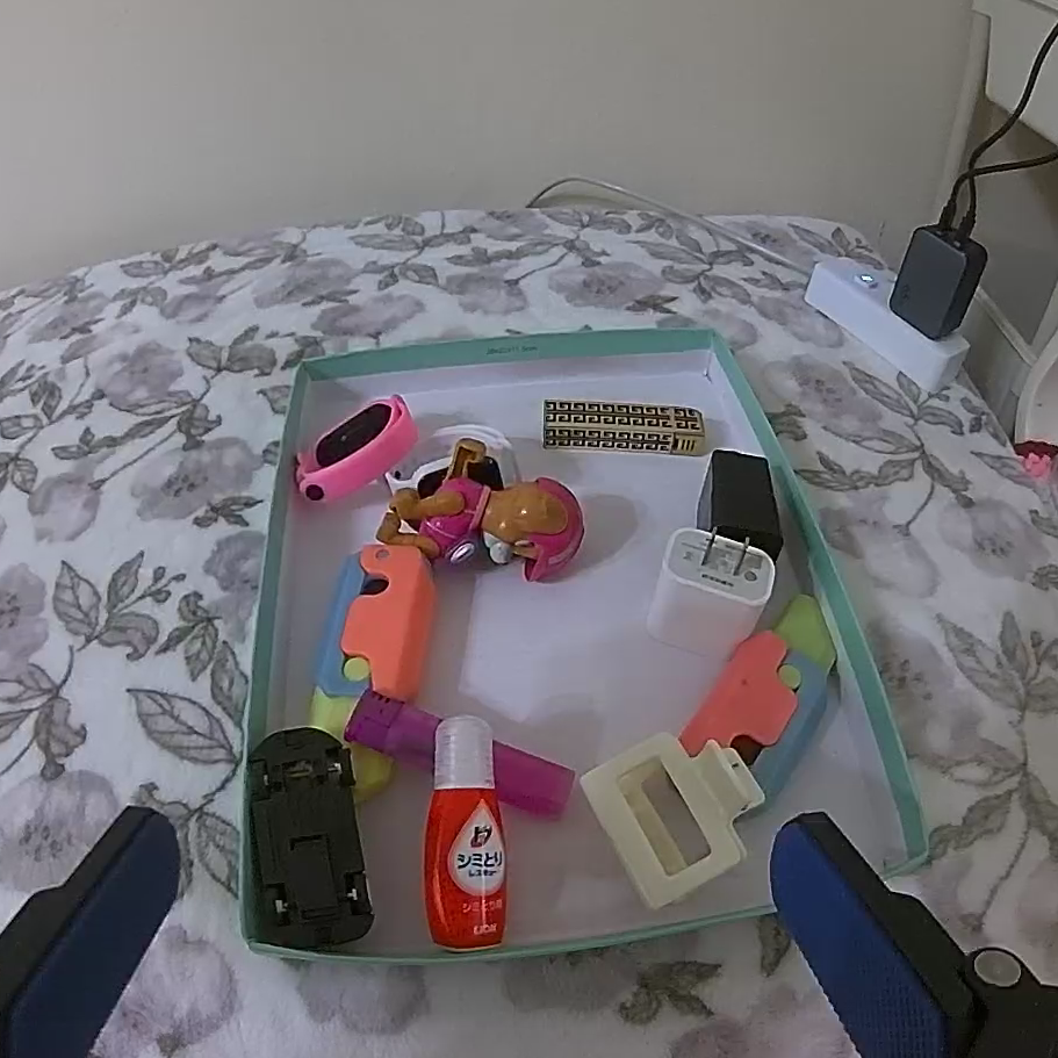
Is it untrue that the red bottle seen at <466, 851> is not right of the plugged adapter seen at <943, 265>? no
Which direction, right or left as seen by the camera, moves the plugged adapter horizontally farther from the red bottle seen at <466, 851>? right
